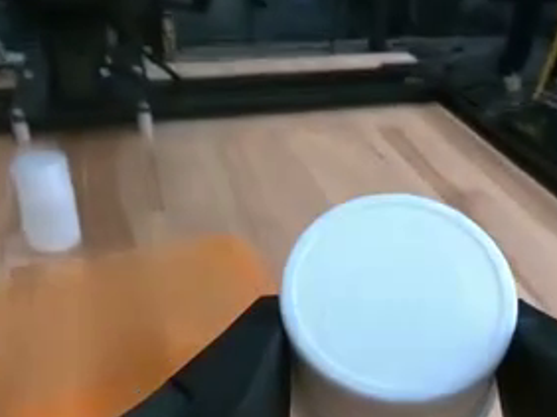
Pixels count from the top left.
how wide the cap at (x=397, y=281) is?
Roughly 1.3in.
Please tell me the depth of the cap at (x=397, y=281) as seen from the camera.
Roughly 3.7in.
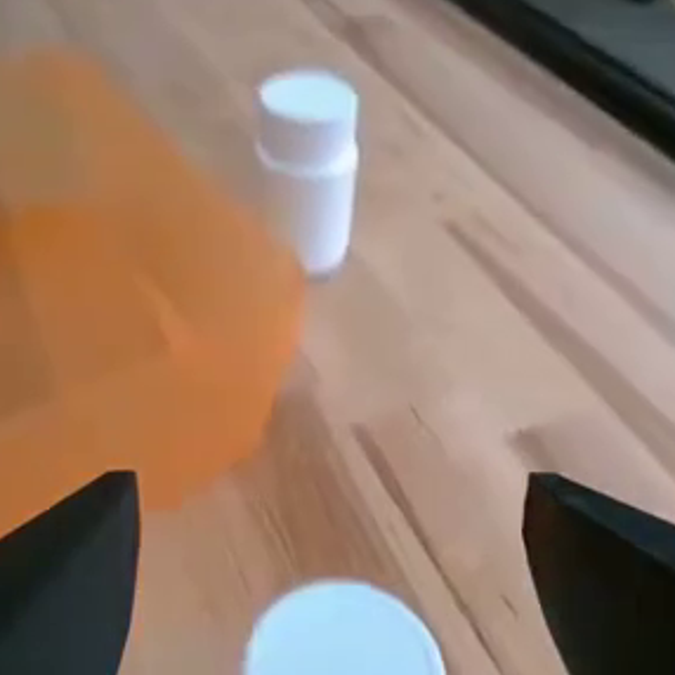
how wide the bottle at (x=307, y=97) is?
Roughly 1.4in.
Please tell me the depth of the bottle at (x=307, y=97) as seen from the camera.
Roughly 10.7in.
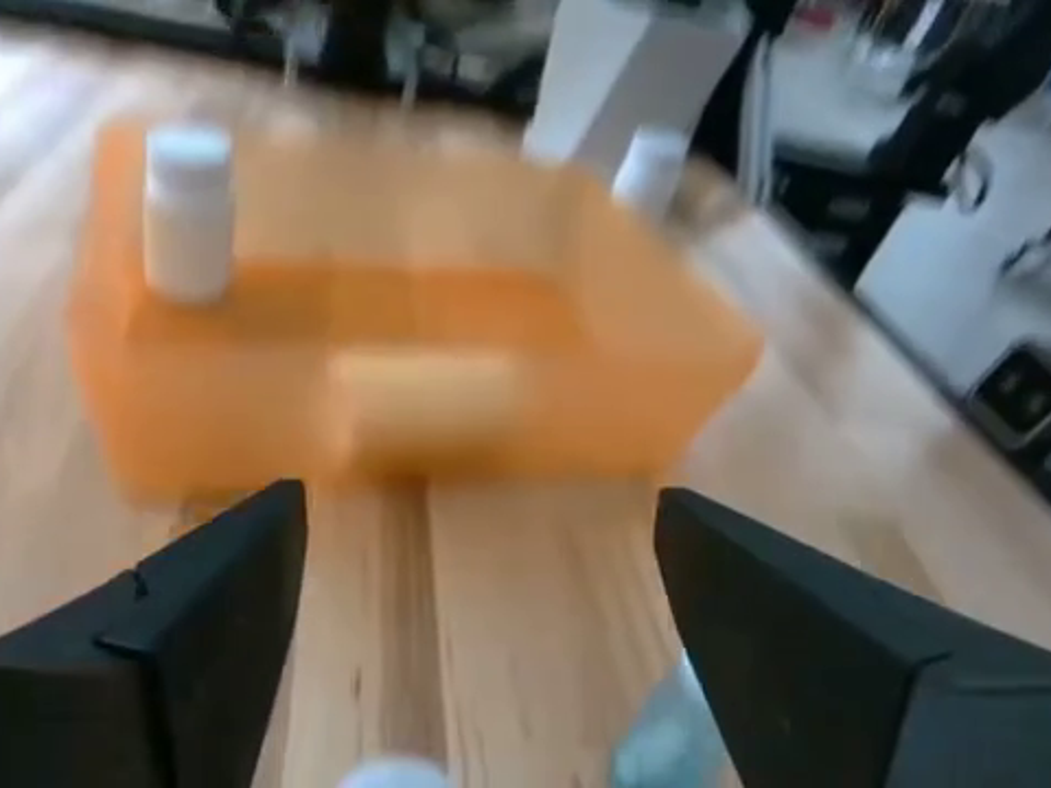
Please tell me the depth of the bottle at (x=187, y=149) as seen from the camera.
Roughly 11.7in.
